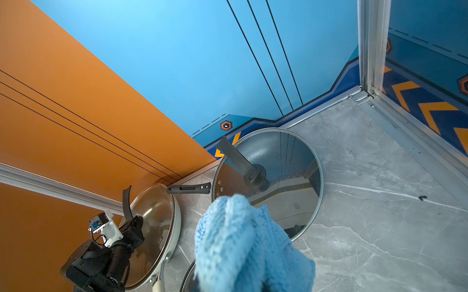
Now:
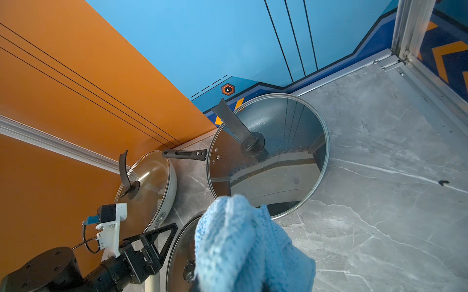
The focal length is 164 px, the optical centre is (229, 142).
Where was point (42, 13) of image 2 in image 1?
[63, 74]
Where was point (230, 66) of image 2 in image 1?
[227, 106]
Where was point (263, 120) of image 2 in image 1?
[261, 151]
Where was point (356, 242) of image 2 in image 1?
[360, 262]
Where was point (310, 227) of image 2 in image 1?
[316, 251]
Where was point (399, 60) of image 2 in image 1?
[368, 94]
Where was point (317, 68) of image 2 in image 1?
[302, 104]
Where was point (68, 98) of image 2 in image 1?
[74, 143]
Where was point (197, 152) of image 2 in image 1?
[201, 186]
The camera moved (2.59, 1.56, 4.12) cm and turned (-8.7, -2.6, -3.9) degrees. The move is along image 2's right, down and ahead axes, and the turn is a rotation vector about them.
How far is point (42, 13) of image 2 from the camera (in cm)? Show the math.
Match in image 1: (63, 74)
Lens distortion: small, but non-square pixels can throw off triangulation
Depth by eye ≈ 36.0 cm
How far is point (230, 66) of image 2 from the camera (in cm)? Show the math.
Match in image 1: (227, 106)
Lens distortion: small, but non-square pixels can throw off triangulation
Depth by eye ≈ 47.8 cm
